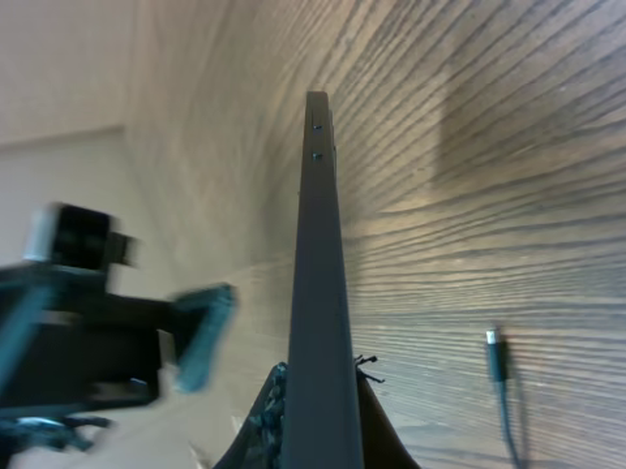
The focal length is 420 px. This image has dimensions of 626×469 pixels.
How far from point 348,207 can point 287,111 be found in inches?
3.70

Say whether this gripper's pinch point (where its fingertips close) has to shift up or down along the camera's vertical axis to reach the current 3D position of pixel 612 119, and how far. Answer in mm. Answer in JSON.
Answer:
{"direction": "up", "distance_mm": 76}

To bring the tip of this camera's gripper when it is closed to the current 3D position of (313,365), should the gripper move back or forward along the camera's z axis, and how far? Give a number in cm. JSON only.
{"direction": "back", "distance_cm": 2.7}

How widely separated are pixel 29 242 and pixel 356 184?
83.1cm

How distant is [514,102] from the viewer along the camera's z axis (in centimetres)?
17.7

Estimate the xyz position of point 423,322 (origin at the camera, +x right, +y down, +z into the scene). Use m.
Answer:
(0.074, 0.059, 0.281)

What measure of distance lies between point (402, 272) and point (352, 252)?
2.08 inches

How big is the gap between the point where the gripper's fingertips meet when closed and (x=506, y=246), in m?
0.147

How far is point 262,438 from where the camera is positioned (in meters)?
0.062

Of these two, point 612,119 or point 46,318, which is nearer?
point 612,119

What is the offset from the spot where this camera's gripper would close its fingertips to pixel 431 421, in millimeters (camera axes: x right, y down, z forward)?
(86, 107, 221)

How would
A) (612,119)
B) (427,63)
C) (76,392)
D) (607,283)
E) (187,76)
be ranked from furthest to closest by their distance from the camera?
(187,76) > (76,392) > (427,63) > (607,283) > (612,119)

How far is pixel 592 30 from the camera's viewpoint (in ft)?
0.474

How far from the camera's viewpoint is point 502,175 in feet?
0.636

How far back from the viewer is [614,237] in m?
0.161

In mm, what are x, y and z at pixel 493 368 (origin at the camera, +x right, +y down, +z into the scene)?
(98, 72, 224)

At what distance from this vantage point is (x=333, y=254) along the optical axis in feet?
0.283

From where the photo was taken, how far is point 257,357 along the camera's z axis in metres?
0.645

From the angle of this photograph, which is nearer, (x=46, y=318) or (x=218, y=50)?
(x=46, y=318)

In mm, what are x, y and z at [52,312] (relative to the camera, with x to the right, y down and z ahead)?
(-155, 46, 258)

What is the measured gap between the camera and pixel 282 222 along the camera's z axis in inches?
16.16

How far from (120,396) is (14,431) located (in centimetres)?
8.0

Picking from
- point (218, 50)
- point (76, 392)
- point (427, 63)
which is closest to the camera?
point (427, 63)

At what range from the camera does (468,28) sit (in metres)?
0.183

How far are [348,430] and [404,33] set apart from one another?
20.4 cm

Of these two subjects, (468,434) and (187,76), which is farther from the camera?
(187,76)

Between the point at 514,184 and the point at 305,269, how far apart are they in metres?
0.145
